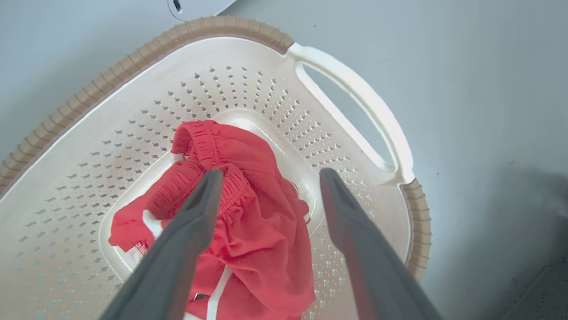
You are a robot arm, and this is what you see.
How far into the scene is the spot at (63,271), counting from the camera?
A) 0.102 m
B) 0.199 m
B
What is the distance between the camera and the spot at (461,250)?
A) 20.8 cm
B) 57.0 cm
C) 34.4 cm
C
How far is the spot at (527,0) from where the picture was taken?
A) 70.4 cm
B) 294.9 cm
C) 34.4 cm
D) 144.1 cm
C
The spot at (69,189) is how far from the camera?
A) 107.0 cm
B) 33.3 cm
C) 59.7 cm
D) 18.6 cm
D
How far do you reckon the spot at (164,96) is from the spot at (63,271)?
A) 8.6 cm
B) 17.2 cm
B
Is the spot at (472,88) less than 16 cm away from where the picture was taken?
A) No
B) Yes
A
